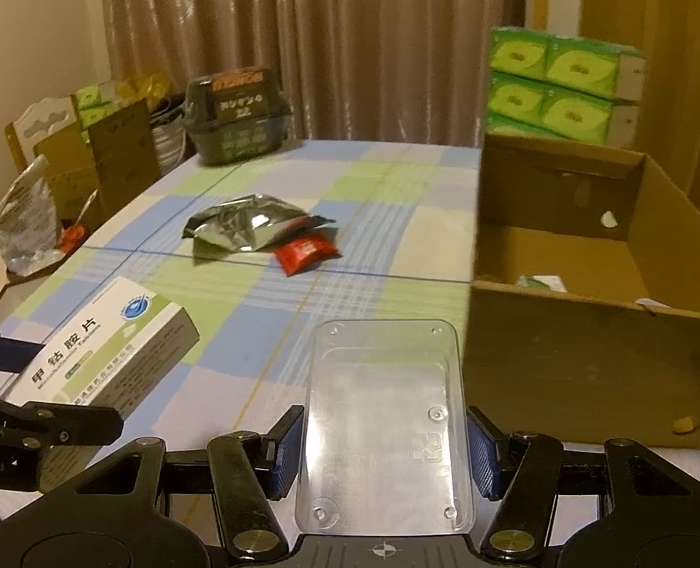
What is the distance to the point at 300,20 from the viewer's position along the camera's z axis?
1423 millimetres

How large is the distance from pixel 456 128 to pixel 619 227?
121.3 cm

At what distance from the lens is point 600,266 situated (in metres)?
0.460

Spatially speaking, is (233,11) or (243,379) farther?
(233,11)

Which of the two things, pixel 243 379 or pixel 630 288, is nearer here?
pixel 243 379

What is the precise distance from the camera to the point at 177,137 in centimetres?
161.1

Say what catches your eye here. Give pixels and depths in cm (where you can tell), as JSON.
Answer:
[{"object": "silver foil pouch", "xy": [245, 225], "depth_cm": 52.6}, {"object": "medicine box", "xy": [105, 351], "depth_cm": 19.7}, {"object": "dark packaged container", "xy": [236, 118], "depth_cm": 74.9}, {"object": "red sachet", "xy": [306, 255], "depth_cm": 49.1}, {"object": "clear plastic case", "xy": [385, 421]}, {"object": "open cardboard box", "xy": [617, 316], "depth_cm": 21.0}]

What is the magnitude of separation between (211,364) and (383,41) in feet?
4.939

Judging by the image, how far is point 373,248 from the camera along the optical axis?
1.716ft

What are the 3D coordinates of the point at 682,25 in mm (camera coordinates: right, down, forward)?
(602, -504, 530)

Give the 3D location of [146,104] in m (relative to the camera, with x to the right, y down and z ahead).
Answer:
(-0.767, -0.679, 1.417)

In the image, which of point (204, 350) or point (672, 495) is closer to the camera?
point (672, 495)

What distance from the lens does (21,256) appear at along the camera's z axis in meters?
1.033

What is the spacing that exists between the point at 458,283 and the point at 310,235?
0.600 feet

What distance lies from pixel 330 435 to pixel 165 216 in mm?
616

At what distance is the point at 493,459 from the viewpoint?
0.306 feet

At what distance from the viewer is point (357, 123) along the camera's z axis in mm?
1669

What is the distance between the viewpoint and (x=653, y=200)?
16.05 inches
